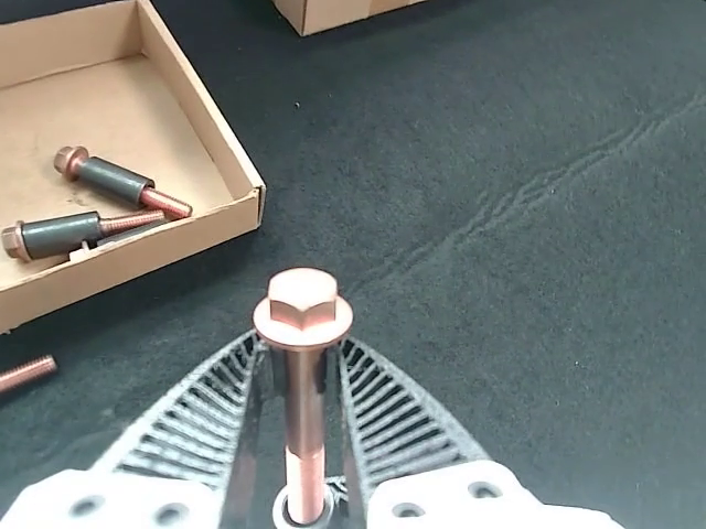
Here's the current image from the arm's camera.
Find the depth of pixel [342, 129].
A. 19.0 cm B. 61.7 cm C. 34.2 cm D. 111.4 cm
C
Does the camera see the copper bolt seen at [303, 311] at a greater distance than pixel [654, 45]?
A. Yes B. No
B
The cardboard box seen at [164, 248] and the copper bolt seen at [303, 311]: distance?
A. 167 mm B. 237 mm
A
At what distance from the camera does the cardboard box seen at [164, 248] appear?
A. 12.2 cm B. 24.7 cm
B
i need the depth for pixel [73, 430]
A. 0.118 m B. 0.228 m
B
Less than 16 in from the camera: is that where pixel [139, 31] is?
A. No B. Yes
B
